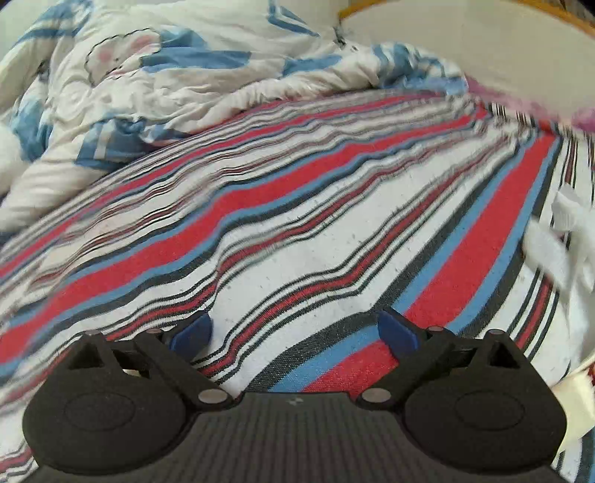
Prompt: Determine whether point (240, 312) is located at a distance greater than 10 inches from the camera.
Response: Nope.

Prompt: How much distance separates the camera from point (341, 362)? (in inches)
Response: It's 4.7 inches away.

Prompt: Tell which is farther away: point (251, 114) or point (325, 318).
Response: It's point (251, 114).

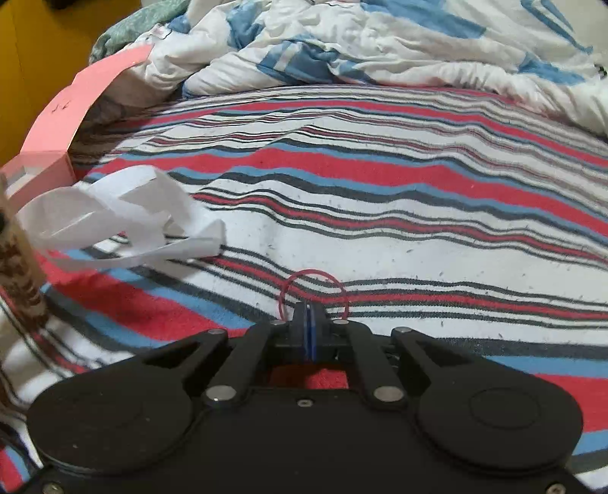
Prompt: Determine whether point (472, 222) is located at a distance greater than 2 inches from the camera.
Response: Yep.

Prompt: How much distance separates the camera from point (349, 135)? (in inches)
Response: It's 9.6 inches away.

Prompt: Tell which is farther away: point (100, 56) or point (101, 404).
Response: It's point (100, 56).

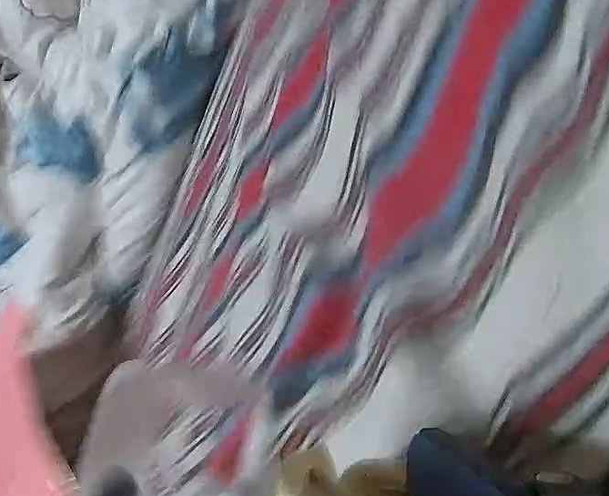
Prompt: Determine whether point (535, 66) is located at a distance greater than 11 inches from the camera.
Response: Nope.

Prompt: How much distance separates the camera from point (107, 205)? (in inches)
Response: It's 28.4 inches away.

Prompt: Tell which is farther away: point (444, 382) or point (322, 280).
Response: It's point (322, 280).

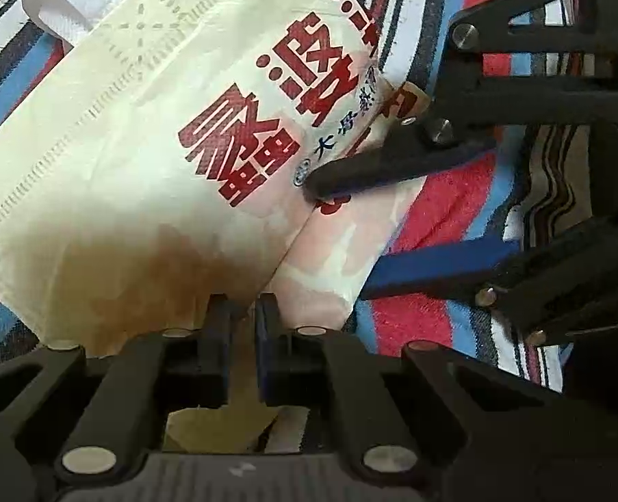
Prompt: Determine whether point (25, 29) is located at a distance greater than 4.2 inches from the camera.
Response: Yep.

Prompt: How much distance separates the camera from point (129, 455)? (in inches)
Response: It's 2.4 inches away.

Prompt: Tell which is farther away: point (188, 355) or point (481, 285).
Response: It's point (481, 285).

